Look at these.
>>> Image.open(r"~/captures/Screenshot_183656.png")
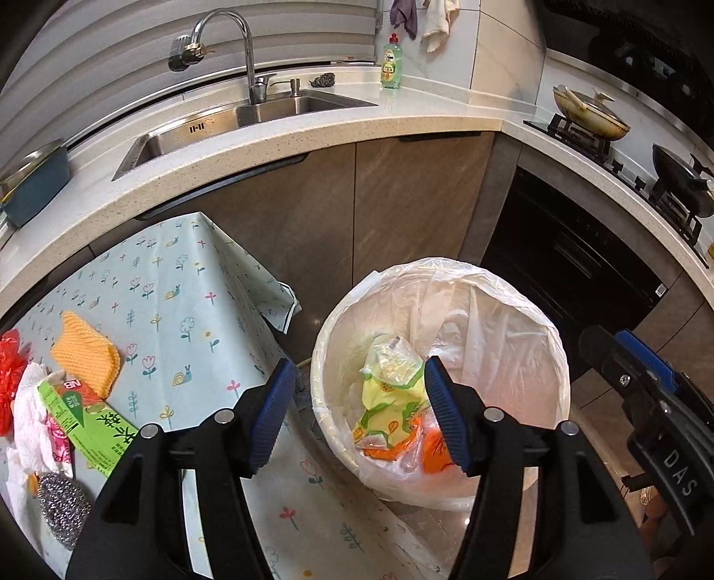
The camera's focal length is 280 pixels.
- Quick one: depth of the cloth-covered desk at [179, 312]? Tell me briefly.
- Close to 21.7 cm.
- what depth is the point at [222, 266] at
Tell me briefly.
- 29.1 cm.
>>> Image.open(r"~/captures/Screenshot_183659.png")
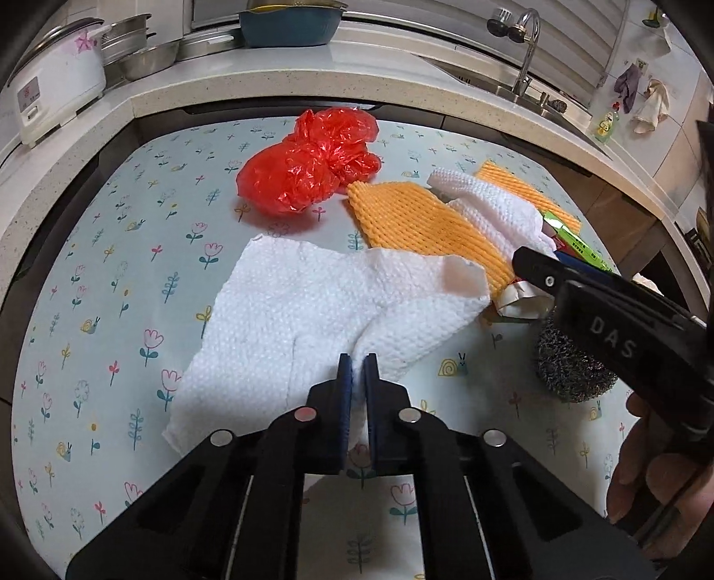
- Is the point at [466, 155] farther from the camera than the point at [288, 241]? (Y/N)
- Y.
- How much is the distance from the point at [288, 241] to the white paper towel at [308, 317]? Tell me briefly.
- Somewhere around 6.1 cm.
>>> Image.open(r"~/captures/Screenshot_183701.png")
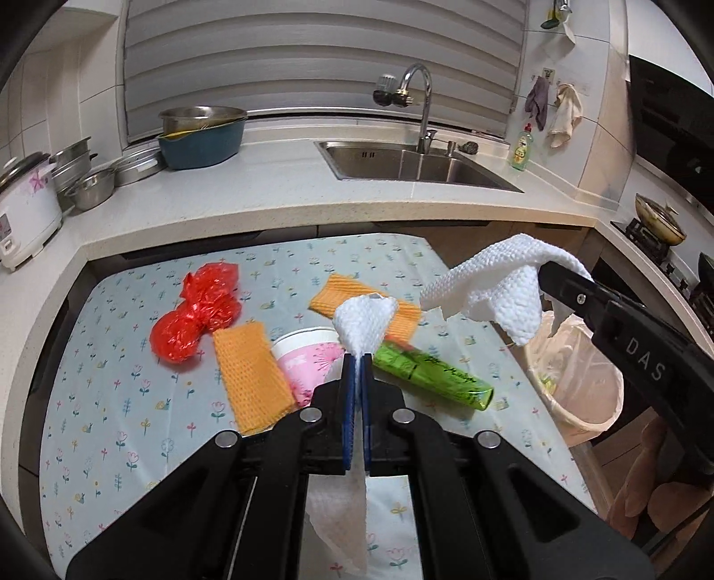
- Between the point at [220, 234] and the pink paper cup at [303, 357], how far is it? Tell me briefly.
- Approximately 30.1 cm.
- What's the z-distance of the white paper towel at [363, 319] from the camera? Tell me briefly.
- About 14.4 cm.
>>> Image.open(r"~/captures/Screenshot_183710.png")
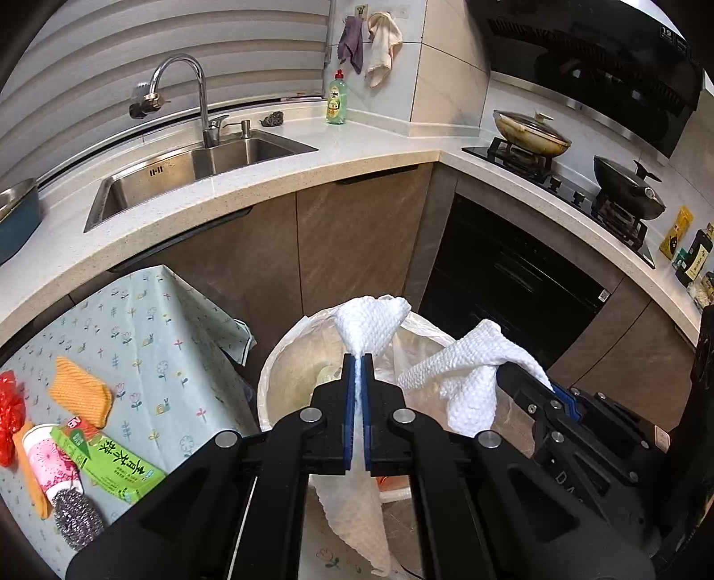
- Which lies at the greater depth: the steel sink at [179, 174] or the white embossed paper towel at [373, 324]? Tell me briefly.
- Looks like the steel sink.
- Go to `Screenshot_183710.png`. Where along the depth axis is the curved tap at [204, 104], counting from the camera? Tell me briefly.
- Somewhere near 58.8 cm.
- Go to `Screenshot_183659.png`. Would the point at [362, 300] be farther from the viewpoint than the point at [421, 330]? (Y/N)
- Y.
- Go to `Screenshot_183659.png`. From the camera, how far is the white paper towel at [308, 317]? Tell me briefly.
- Roughly 15.1 cm from the viewpoint.
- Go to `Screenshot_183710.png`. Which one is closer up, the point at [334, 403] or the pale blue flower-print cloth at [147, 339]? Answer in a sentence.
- The point at [334, 403] is closer.
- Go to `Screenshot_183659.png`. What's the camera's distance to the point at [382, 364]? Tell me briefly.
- Looks like 13.1 cm.
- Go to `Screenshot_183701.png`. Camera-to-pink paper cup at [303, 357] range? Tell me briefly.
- Somewhere near 25.2 cm.
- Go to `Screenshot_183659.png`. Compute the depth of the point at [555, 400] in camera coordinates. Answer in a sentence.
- It's roughly 14.1 cm from the lens.
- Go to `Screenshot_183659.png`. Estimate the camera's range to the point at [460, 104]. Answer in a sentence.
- Its depth is about 32.2 cm.
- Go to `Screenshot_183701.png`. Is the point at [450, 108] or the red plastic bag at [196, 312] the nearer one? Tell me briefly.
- the red plastic bag at [196, 312]
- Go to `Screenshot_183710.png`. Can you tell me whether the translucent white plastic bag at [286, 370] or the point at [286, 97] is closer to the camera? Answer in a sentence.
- It looks like the translucent white plastic bag at [286, 370] is nearer.
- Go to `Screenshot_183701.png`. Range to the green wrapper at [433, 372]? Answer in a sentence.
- It's about 25.8 cm away.
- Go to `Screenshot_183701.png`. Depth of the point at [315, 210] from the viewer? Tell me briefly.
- Approximately 45.5 cm.
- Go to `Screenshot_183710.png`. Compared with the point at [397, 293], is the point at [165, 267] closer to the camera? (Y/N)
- Y.
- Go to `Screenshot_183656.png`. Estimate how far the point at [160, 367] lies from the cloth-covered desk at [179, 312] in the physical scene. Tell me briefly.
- Estimated: 5.7 cm.
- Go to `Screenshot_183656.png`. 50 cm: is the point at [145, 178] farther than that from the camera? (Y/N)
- N.
